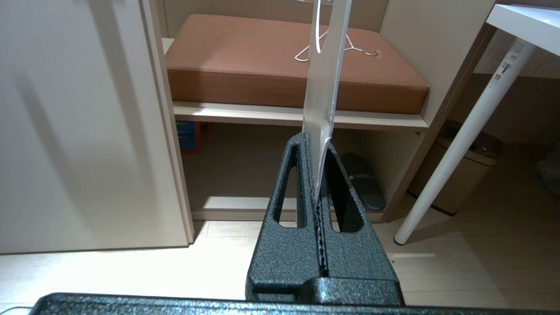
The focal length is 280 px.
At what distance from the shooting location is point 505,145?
4.865 feet

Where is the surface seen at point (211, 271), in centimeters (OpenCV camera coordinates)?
(-20.1, 32.9, 82.3)

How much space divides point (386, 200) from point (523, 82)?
940 millimetres

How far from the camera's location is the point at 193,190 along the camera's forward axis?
38.00 inches

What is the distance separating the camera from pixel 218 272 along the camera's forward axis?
82.5cm

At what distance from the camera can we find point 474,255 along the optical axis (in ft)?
3.15

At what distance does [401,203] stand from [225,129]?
77.4cm

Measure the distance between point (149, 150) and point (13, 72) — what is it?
0.835 feet

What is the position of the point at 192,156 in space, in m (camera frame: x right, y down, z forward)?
(-0.336, -0.008, 1.079)

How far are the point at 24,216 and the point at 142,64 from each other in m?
0.54

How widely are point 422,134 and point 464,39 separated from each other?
246 mm

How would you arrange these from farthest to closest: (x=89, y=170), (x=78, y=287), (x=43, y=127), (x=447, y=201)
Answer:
1. (x=447, y=201)
2. (x=78, y=287)
3. (x=89, y=170)
4. (x=43, y=127)

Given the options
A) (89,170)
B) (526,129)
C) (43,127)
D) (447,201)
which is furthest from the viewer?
(526,129)

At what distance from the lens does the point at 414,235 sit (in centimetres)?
99.1

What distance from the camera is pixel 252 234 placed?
0.93 meters

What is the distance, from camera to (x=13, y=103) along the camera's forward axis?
1.708 ft

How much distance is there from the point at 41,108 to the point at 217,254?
0.57 metres

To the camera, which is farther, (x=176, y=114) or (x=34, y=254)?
(x=34, y=254)

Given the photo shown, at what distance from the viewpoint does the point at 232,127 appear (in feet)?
4.04

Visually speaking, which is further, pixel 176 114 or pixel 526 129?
pixel 526 129

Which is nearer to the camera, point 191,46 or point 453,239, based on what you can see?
point 191,46

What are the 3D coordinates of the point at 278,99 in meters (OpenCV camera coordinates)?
(-0.004, -0.151, 0.729)

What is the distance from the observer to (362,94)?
0.74 m
